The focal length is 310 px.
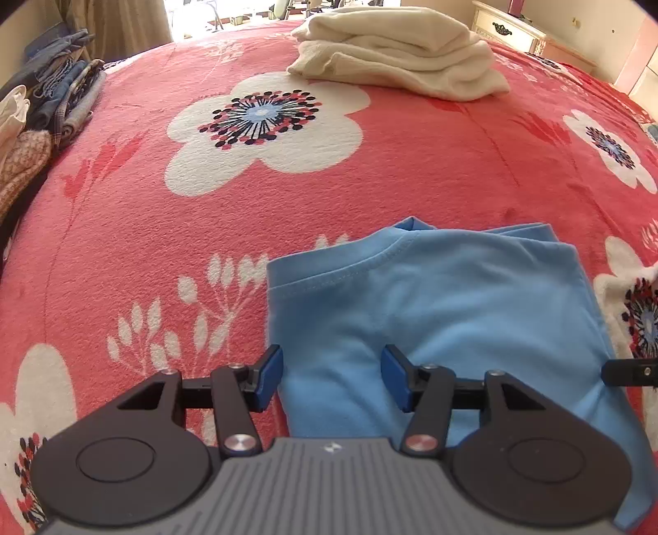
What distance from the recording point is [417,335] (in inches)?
6.06

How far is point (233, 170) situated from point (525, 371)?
26.7cm

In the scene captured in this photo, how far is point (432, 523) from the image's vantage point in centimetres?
3.9

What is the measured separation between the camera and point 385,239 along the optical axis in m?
0.183

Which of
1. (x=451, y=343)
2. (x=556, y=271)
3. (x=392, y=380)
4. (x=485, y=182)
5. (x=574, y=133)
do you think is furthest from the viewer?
(x=574, y=133)

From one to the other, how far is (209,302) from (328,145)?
0.179 meters

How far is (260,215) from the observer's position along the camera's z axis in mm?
220

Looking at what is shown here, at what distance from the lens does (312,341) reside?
153mm

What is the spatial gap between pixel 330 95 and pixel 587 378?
38.0 cm

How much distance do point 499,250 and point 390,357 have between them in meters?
0.114

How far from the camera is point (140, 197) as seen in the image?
0.235m

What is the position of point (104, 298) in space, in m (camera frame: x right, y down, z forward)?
(-0.171, 0.011, 0.186)

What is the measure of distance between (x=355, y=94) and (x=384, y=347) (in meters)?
0.316

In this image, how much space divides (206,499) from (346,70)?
413mm

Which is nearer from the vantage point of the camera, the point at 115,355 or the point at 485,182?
the point at 115,355

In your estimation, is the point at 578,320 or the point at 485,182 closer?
the point at 578,320

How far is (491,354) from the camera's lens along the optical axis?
0.144 meters

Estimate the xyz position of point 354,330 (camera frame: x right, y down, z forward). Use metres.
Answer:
(0.012, 0.023, 0.154)

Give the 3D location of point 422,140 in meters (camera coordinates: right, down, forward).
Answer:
(0.093, -0.147, 0.279)

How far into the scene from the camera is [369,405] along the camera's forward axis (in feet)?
0.450

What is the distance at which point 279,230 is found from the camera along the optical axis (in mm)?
214

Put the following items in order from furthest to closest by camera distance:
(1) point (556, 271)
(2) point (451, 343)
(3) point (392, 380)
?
(1) point (556, 271) > (2) point (451, 343) > (3) point (392, 380)
